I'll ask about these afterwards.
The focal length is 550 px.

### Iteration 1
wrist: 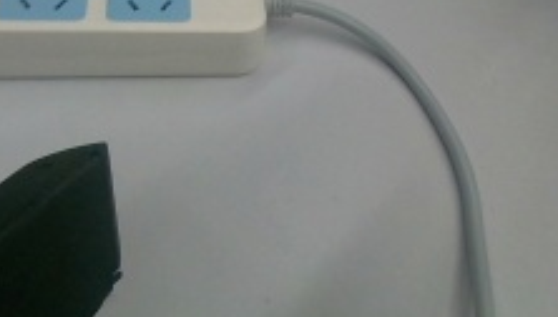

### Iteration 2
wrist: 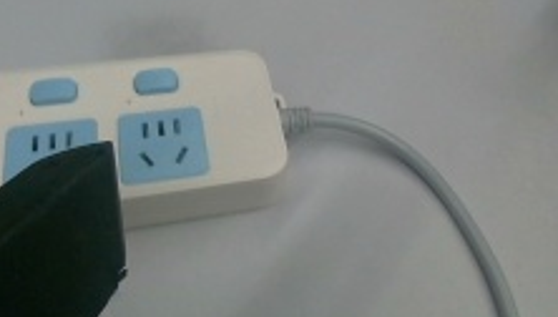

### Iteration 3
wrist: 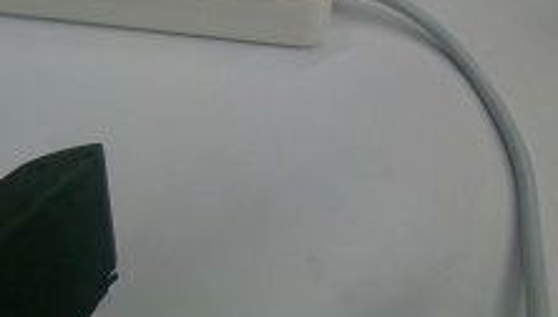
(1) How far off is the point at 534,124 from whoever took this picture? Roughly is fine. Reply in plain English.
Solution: The depth is 0.25 m.
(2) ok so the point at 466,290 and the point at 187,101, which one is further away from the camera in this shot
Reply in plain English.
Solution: The point at 187,101 is the farther one.
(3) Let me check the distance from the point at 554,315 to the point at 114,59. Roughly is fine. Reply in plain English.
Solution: I get 0.20 m.
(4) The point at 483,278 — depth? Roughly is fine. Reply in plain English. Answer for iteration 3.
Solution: Estimated at 0.19 m.
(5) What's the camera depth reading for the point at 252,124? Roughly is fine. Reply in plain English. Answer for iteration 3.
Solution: The depth is 0.22 m.
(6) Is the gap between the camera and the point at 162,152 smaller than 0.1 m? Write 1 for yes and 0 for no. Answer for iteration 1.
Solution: 0
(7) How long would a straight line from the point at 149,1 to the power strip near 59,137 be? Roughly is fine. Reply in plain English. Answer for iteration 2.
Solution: They're about 0.12 m apart.
